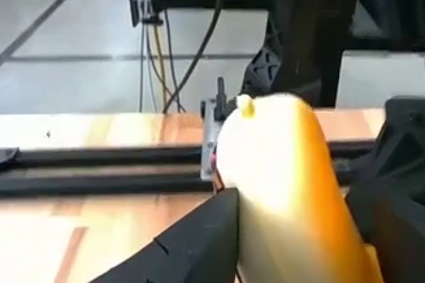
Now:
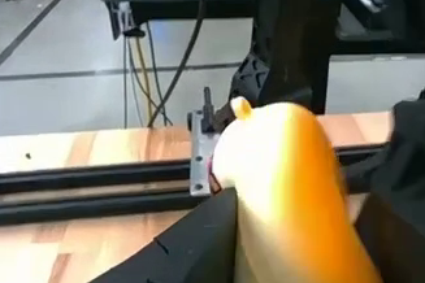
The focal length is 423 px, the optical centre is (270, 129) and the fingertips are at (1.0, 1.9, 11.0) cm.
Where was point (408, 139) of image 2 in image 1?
[398, 130]
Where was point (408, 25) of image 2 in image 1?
[402, 29]
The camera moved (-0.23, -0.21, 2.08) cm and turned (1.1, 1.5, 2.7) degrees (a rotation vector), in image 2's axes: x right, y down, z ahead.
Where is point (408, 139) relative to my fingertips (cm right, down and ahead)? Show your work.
Match in image 1: (398, 130)
Lens distortion: small
With the camera's turn undone = (398, 130) rotated by (-1.1, -1.5, -2.7) degrees = (386, 132)
Parallax in x = 386 − 408 = -22 px
Pixels from centre = 386 − 270 = 116 px
Depth = (focal length × move right − pixels from centre × move ahead) / parallax = (423 × (-0.23) − 116 × 2.08) / (-22) = (-97.29 − 241.28) / (-22) = -338.57 / (-22) = 15.4 cm
Right of the camera = (x − centre x) × depth / focal length = (408 − 270) × 15.4 / 423 = 5.0 cm
Down from the camera = (y − centre y) × depth / focal length = (139 − 129) × 15.4 / 423 = 0.4 cm
From the fingertips = (right, down, depth) − fingertips = (5.0, 0.4, 15.4) − (1.0, 1.9, 11.0) = (4.0, -1.5, 4.4) cm
Between the fingers? no
